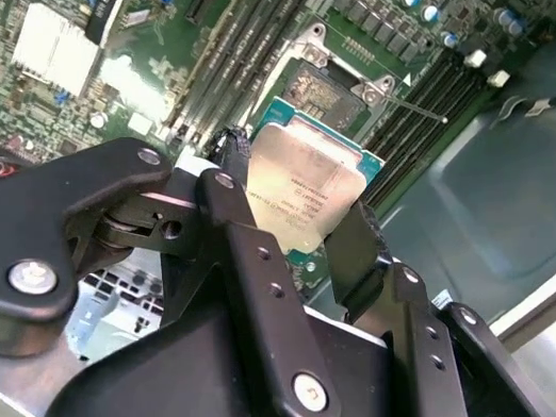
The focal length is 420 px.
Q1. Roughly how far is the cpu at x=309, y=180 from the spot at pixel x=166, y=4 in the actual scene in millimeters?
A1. 174 mm

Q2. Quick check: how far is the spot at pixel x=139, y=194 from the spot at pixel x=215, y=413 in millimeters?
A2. 57 mm

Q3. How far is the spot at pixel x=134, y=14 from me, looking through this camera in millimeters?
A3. 208 mm

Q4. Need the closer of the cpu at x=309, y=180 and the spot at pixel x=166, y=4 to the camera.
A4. the cpu at x=309, y=180

